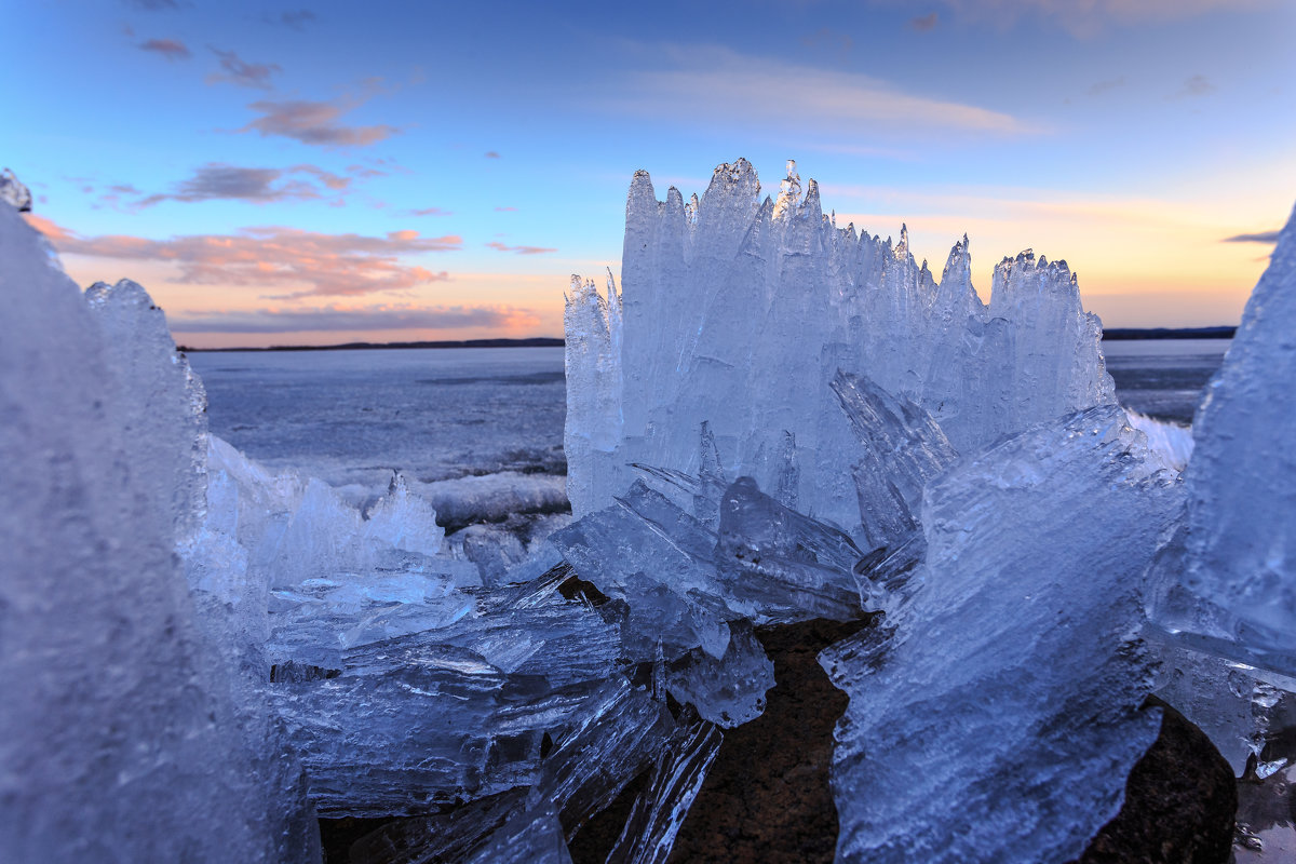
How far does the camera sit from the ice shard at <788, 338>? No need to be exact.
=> I'd estimate 60 cm.
